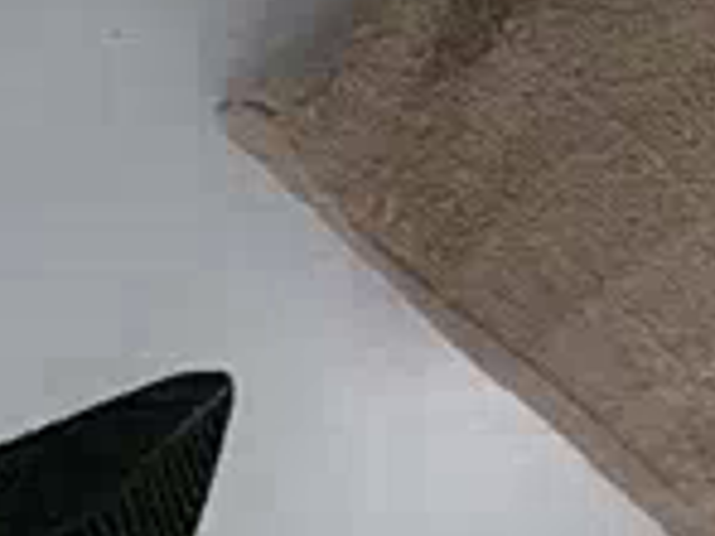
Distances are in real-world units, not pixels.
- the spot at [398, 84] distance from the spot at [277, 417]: 98 millimetres
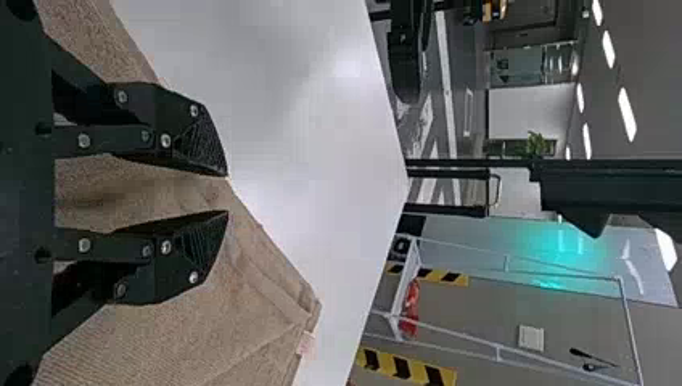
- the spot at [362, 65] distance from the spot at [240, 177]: 330 millimetres
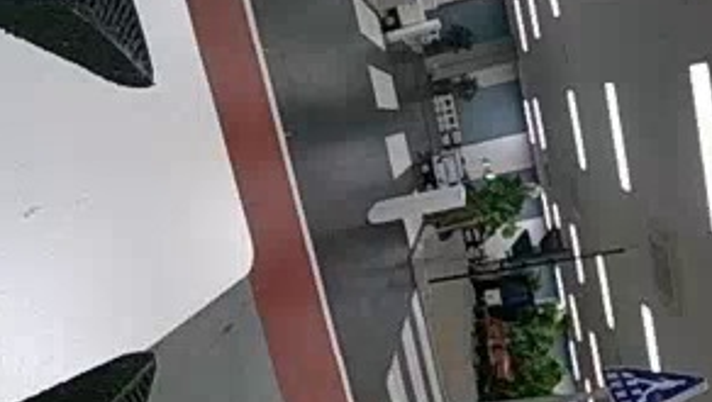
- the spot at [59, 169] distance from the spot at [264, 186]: 2541 millimetres
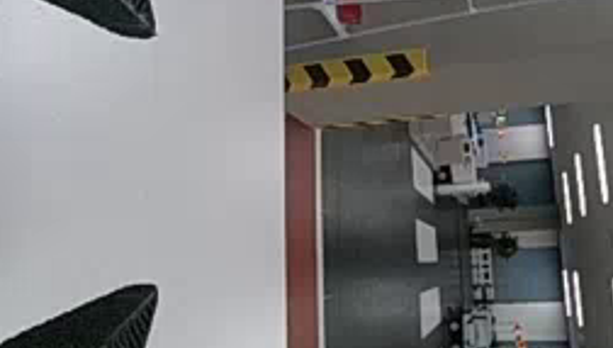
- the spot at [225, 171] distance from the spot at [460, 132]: 8386 millimetres
